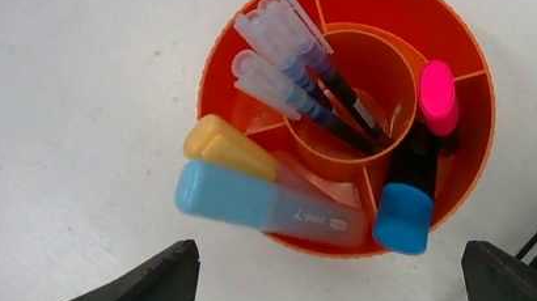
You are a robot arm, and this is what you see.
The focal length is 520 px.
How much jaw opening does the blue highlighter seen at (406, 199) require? 23 millimetres
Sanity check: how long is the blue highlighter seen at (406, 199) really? 62 millimetres
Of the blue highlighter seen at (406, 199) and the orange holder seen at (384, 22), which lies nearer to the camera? The blue highlighter
